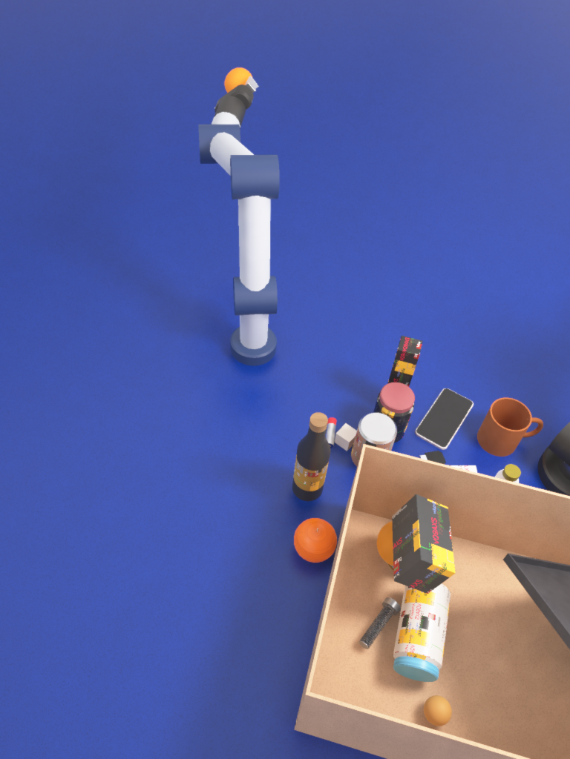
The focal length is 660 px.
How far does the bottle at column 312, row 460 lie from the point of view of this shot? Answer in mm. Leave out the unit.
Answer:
1154
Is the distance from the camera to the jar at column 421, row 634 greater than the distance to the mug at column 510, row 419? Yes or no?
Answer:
No
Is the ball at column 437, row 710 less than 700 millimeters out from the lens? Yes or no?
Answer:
No
